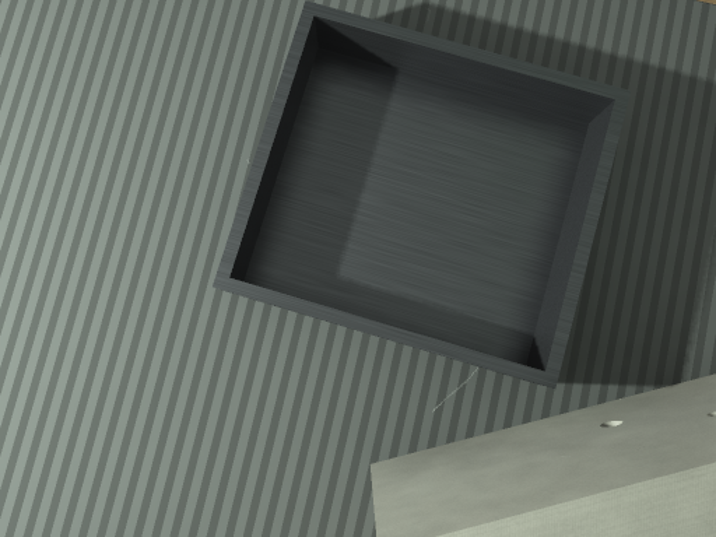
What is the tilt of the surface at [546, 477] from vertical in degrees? 0
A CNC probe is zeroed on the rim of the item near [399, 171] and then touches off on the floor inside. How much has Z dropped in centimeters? 3.4
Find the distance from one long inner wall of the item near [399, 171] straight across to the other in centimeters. 14.7
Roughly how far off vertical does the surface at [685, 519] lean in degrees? 90
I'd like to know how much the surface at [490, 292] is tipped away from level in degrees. 0
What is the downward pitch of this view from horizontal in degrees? 83
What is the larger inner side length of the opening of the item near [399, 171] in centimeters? 16.5
